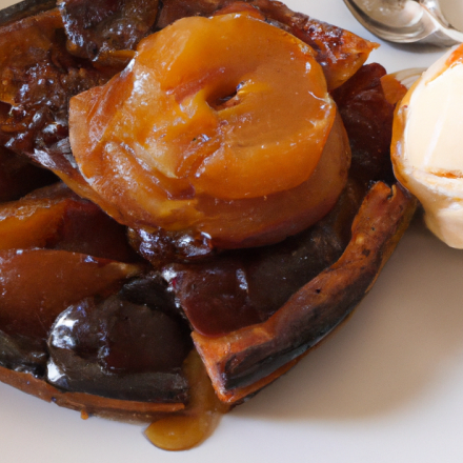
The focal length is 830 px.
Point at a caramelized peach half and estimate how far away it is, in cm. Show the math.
Pixel: (215, 133)
Opposite edges: (72, 128), (347, 141)
Size in pixels = sqrt((347 - 72)^2 + (141 - 128)^2) = 275 px
Physical size ≈ 6.6 cm
Depth = focal length * physical size / size in pixels = 830 * 6.6 / 275 = 19.9 cm
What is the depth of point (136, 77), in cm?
19.8
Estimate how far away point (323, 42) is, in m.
0.222
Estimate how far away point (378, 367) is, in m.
0.220
